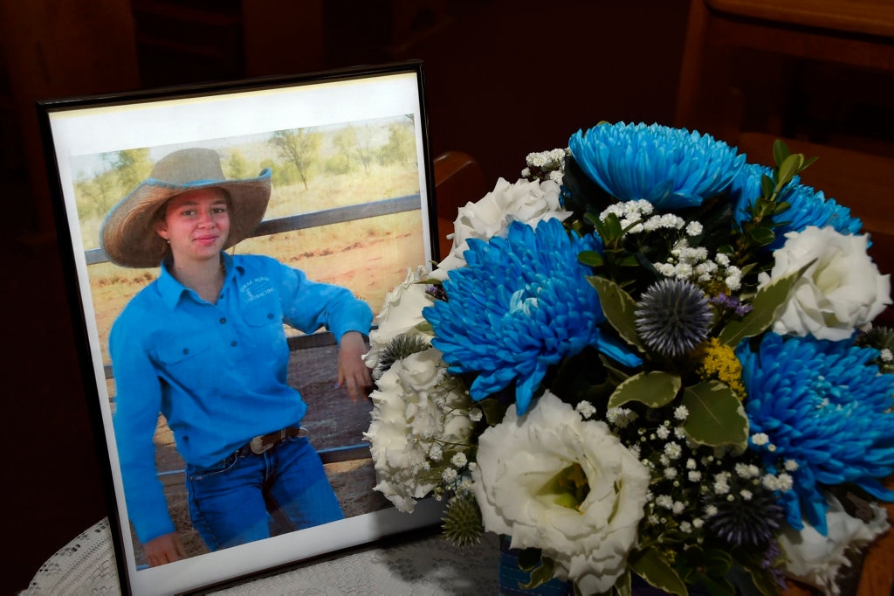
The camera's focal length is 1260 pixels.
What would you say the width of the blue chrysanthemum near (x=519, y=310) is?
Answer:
I'd put it at 12 cm.
